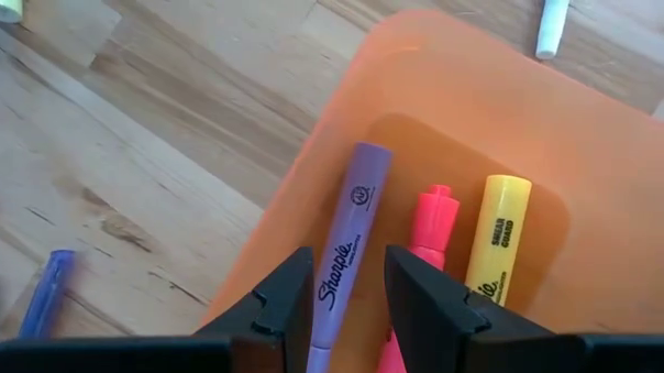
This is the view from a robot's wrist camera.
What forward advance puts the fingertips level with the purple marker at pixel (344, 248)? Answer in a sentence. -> The forward offset of the purple marker at pixel (344, 248) from the gripper's fingertips along the approach axis is 4.2 centimetres.
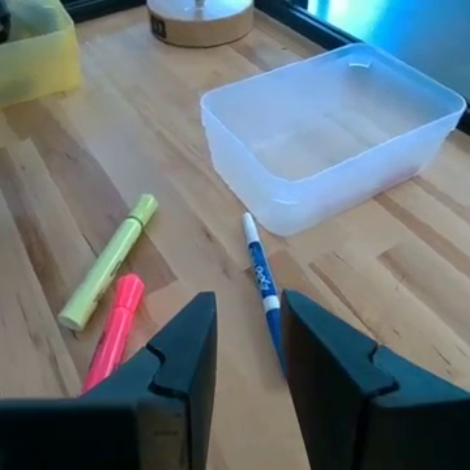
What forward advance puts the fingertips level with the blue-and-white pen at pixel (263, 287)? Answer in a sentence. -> The forward offset of the blue-and-white pen at pixel (263, 287) from the gripper's fingertips along the approach axis is 16.6 centimetres.
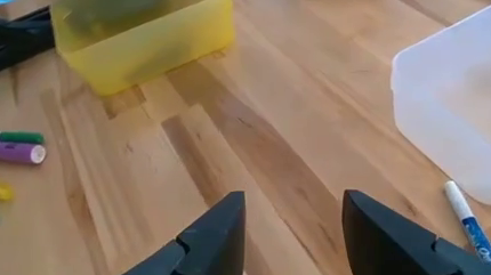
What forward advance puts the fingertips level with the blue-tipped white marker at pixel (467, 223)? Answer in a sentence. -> The forward offset of the blue-tipped white marker at pixel (467, 223) from the gripper's fingertips along the approach axis is 12.3 centimetres.
